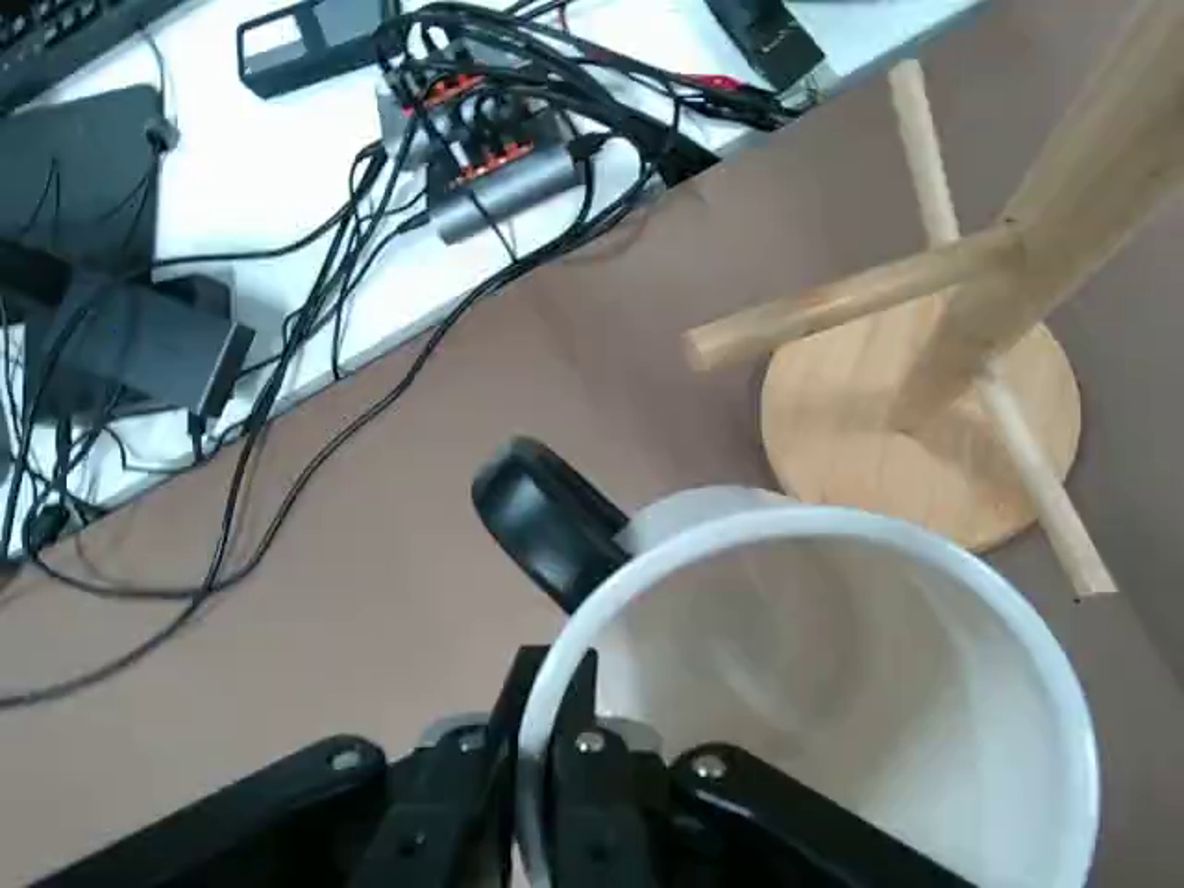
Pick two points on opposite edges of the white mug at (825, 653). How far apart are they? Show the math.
Actual size ≈ 12.3 cm
Edges: (478, 506), (1098, 770)
Size in pixels = √((1098 − 478)² + (770 − 506)²) = 674 px
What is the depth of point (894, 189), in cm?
39.4
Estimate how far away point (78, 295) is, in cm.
47.3
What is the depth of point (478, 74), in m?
0.403
